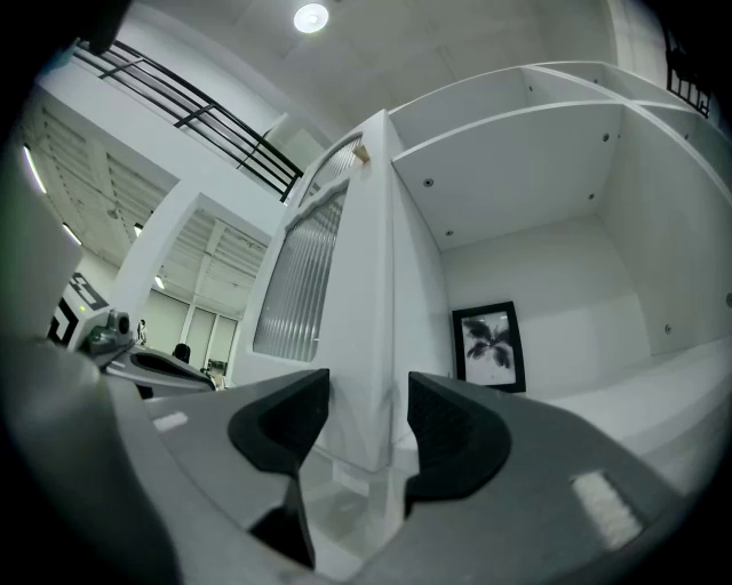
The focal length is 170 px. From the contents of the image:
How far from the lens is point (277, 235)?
342mm

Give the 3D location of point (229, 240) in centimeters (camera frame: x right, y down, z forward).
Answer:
(-171.4, -59.1, 176.0)

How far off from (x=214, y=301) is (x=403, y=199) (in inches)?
213.73

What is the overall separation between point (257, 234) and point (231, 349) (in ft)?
18.874

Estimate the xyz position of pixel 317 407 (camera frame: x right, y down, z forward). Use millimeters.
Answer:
(-27, 65, 81)

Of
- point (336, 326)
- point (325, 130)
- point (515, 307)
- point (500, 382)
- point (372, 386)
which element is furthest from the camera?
point (325, 130)

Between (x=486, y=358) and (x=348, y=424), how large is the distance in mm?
253

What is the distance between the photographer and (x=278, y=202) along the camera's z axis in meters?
1.553

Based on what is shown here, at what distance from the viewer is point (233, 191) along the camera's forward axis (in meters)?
1.179

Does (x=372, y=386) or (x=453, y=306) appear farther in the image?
(x=453, y=306)

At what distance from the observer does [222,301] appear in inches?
143.96

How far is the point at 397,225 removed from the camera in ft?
0.551

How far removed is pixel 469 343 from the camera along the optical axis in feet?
0.863

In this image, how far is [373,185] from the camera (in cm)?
17.8

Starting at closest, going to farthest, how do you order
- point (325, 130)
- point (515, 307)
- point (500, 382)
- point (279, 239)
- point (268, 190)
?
point (500, 382), point (515, 307), point (279, 239), point (268, 190), point (325, 130)

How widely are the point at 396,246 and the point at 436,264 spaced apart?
0.561 feet

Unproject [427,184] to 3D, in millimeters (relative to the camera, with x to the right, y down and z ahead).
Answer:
(91, -158, 231)

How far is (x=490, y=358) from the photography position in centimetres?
23.4

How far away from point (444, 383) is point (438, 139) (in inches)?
10.28

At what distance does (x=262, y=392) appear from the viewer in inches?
2.20

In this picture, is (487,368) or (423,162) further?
(487,368)

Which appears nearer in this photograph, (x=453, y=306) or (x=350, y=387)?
(x=350, y=387)

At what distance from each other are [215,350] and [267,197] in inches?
235.15
